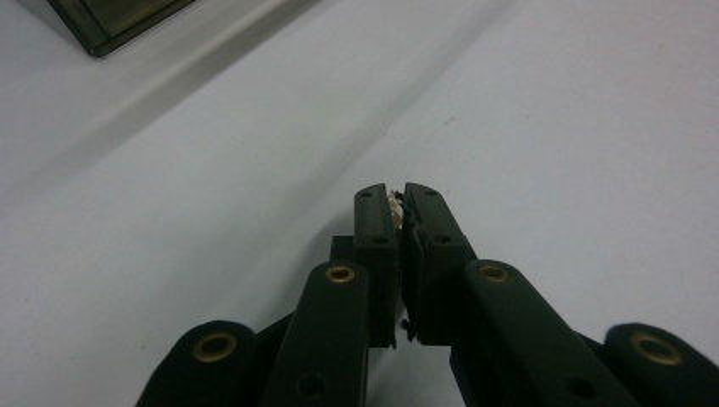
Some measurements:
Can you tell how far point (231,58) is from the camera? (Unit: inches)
About 6.0in.
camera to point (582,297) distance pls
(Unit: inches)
Close to 4.2in.
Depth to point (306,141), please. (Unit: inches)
Somewhere near 5.2in.
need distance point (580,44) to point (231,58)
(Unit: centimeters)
I'd say 14.8cm.
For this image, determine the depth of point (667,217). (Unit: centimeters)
Looks like 12.0cm.
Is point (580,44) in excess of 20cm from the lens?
no
